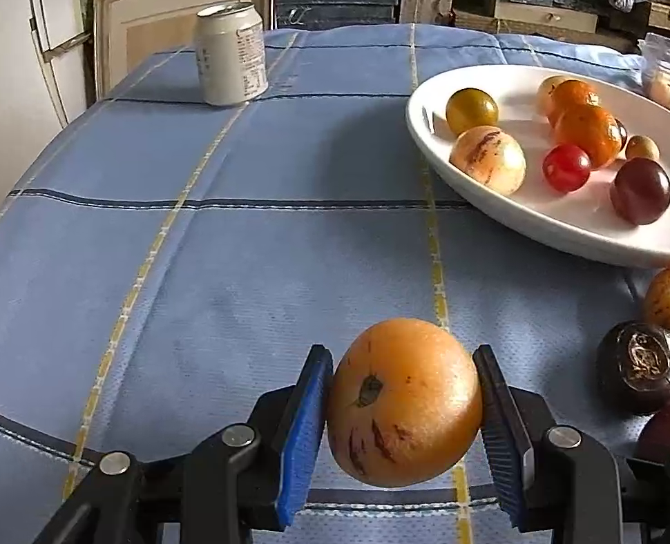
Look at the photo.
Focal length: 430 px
Query: Can you tell how far the point at (327, 423) is from the camera?
A: 20.2 cm
B: 38.4 cm
C: 10.7 cm
Result: C
Query: Report the point-to-point distance between the point at (577, 208) and the point at (90, 34).
A: 39.4 cm
B: 157.5 cm
C: 78.7 cm
D: 315.0 cm
Result: B
Query: How much distance separates the camera from the point at (577, 208)?
A: 11.2 cm
B: 22.4 cm
Result: B
Query: Estimate depth: the point at (429, 168).
A: 17.2 cm
B: 27.0 cm
Result: B
Query: What's the distance between the point at (585, 61) and the point at (327, 423)?
A: 96.4 cm
B: 56.2 cm
Result: B
Query: Checking: how far is the point at (90, 34) from my camera right now?
A: 113.4 cm
B: 243.2 cm
Result: A
Query: How much farther into the scene does the point at (585, 61) lie than the point at (532, 373)?
A: 14.7 cm
B: 27.6 cm
Result: B
Query: How far into the scene is the point at (429, 413), counting from the camera?
A: 30.2 cm
B: 20.5 cm
C: 13.8 cm
D: 9.4 cm
Result: D
